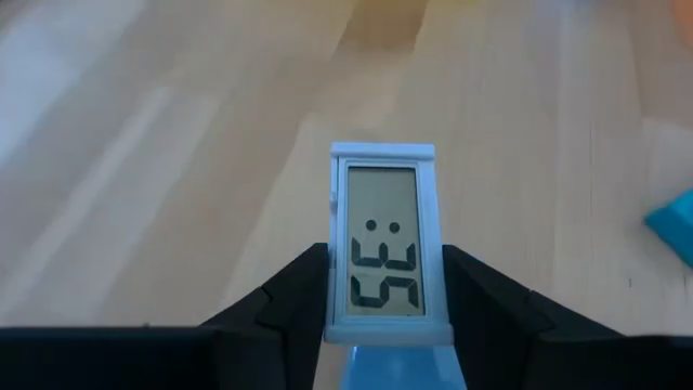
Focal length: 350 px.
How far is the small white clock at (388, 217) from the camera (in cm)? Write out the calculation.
Physical size ~ 6.1 cm
Endpoints: (388, 144), (388, 343)
Size in pixels = 343 - 144 = 199 px
Depth = focal length * physical size / size in pixels = 350 * 6.1 / 199 = 10.7 cm
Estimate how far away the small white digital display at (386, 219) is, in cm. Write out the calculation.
Physical size ~ 4.6 cm
Endpoints: (386, 168), (386, 314)
Size in pixels = 314 - 168 = 146 px
Depth = focal length * physical size / size in pixels = 350 * 4.6 / 146 = 11.0 cm
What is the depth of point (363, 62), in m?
0.22
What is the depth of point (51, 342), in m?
0.04
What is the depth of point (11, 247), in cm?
15.9
